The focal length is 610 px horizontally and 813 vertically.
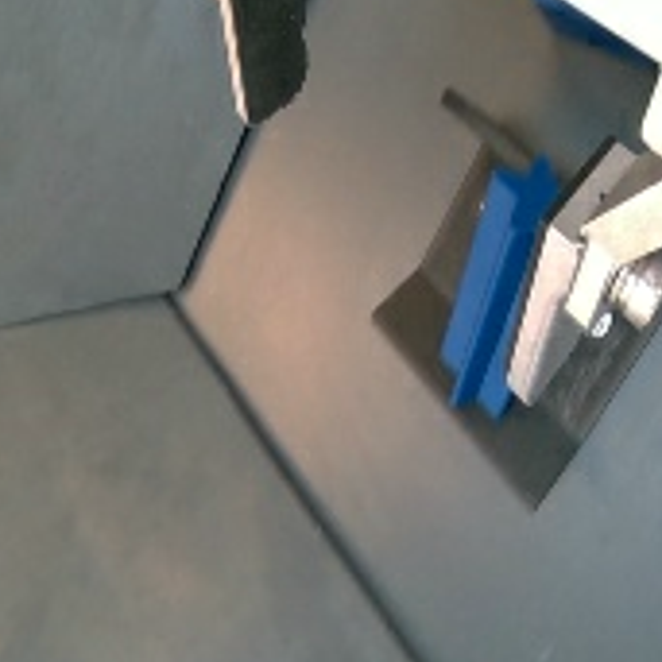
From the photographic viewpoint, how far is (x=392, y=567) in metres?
0.389

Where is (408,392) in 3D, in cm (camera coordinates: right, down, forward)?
(4.9, 2.9, 37.7)

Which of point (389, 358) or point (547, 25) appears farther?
point (389, 358)

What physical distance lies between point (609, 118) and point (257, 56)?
0.231 meters

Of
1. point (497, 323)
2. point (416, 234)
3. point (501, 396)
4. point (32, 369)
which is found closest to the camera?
point (497, 323)

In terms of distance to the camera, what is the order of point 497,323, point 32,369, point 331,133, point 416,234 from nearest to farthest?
1. point 497,323
2. point 416,234
3. point 331,133
4. point 32,369

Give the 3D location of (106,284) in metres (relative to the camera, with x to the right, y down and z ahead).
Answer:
(-0.173, -0.027, 0.474)

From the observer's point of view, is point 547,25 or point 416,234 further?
point 416,234

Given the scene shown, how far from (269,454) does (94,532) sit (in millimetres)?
122

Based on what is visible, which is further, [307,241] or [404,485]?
[307,241]

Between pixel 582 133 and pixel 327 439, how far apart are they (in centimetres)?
21.5

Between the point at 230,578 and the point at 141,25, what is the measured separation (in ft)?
0.918

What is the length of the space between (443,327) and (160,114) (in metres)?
0.230

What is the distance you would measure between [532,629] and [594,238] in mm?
281

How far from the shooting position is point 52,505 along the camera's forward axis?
0.422 m

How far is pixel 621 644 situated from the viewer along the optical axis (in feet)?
1.027

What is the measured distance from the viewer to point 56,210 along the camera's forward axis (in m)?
0.449

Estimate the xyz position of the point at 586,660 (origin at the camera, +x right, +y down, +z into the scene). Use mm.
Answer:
(140, 136, 324)

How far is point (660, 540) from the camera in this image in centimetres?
30.1

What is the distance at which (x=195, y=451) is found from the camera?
43.3cm

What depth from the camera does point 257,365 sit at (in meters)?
0.444

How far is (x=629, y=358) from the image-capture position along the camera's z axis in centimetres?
29.9

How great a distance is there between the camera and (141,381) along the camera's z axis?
457mm
